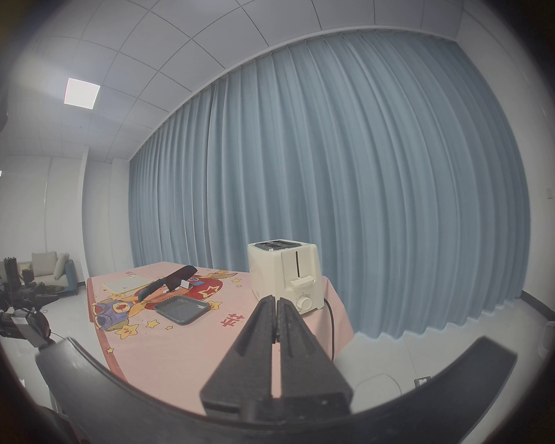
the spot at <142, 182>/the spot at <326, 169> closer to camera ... spot at <326, 169>
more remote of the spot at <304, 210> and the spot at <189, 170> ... spot at <189, 170>
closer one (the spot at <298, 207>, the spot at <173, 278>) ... spot at <173, 278>
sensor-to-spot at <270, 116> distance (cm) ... 117.6
